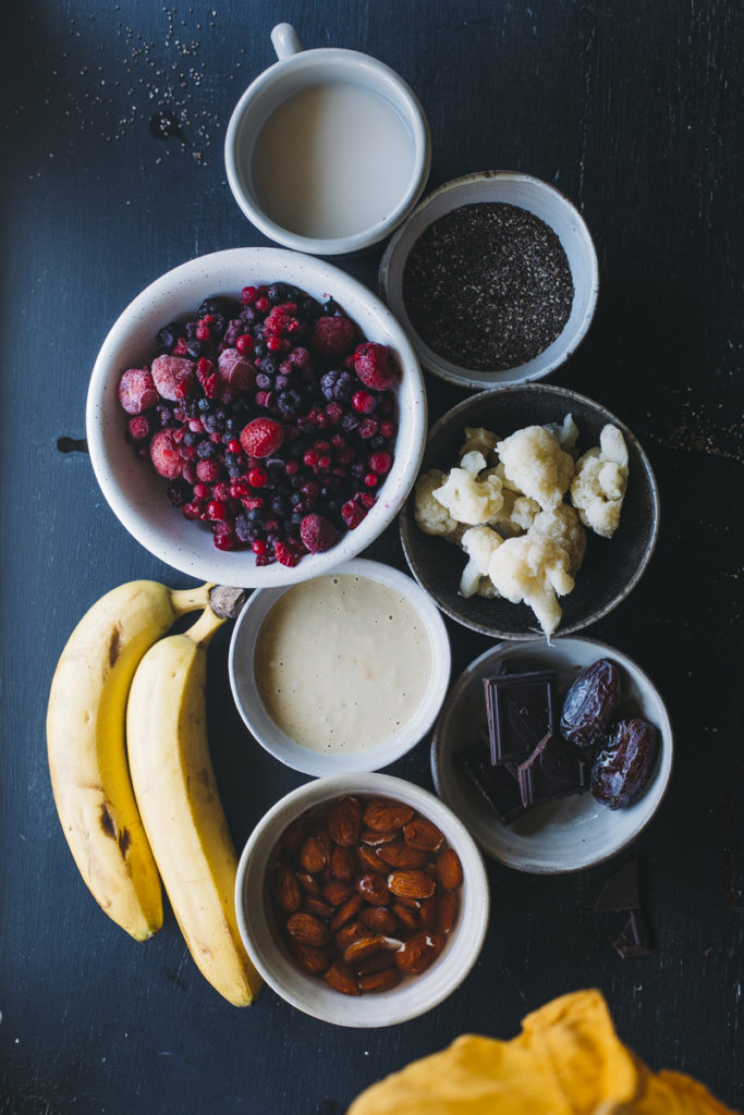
Input: Teleop here, how wide is the dark ceramic bowl at column 601, row 553 so I can set the jaws? I need it in inches. Format: JSON
Output: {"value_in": 5.1}
Input: For my lab report, what is the width of the white bowl of frozen berries at column 257, row 418? I need it in inches. Format: JSON
Output: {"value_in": 6.3}
Input: I'm curious how wide the ripe banana at column 187, row 804 is. I need it in inches. Format: JSON
Output: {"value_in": 1.6}
Input: Report the longest visible dimension of the ripe banana at column 187, row 804. I need it in inches. Format: JSON
Output: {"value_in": 7.8}
Input: gripper aperture needed for the bowl of chia seeds at column 494, row 280? I need it in inches. Format: JSON
Output: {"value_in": 4.4}
Input: Exceeds 2 in in width: the white ceramic mug? Format: JSON
Output: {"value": true}
